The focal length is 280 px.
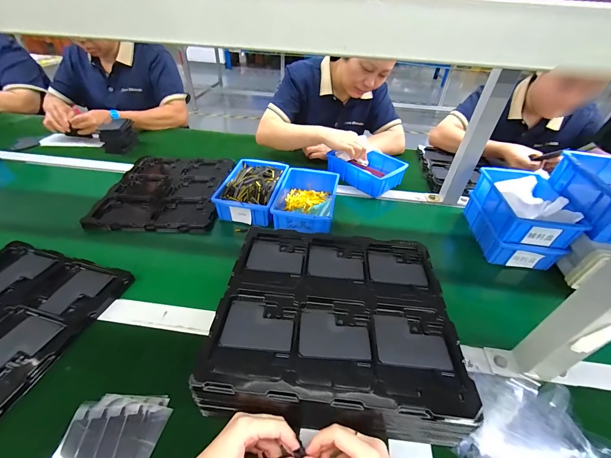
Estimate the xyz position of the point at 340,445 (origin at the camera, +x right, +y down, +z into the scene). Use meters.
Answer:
(0.035, 0.217, 0.280)

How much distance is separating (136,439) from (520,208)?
0.764 metres

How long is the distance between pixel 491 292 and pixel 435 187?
32.9 centimetres

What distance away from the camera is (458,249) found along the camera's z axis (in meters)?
0.721

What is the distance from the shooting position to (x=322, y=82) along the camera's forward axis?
0.933m

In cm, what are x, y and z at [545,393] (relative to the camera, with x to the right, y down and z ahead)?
(34.1, 23.4, 39.8)

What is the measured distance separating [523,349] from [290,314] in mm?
352

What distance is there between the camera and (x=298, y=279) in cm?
43.5

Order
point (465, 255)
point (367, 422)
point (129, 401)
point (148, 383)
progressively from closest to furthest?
point (367, 422) < point (129, 401) < point (148, 383) < point (465, 255)

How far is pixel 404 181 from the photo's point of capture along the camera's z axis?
0.867 m

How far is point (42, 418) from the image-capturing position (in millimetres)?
359

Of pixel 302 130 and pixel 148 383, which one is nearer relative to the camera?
pixel 148 383

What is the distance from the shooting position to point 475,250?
688 mm

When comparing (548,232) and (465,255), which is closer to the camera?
(548,232)

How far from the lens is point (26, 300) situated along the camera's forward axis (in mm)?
473

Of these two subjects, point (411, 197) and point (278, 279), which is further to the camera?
point (411, 197)

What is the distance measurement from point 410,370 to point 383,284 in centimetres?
13.1

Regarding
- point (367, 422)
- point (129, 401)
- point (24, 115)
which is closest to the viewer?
point (367, 422)

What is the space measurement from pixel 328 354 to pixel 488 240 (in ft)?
1.534

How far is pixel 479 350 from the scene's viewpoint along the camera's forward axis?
449mm

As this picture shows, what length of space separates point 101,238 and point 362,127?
86.2cm

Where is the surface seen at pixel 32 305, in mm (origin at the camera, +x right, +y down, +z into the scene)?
(-455, 127, 465)

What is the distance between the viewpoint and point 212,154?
96.7cm
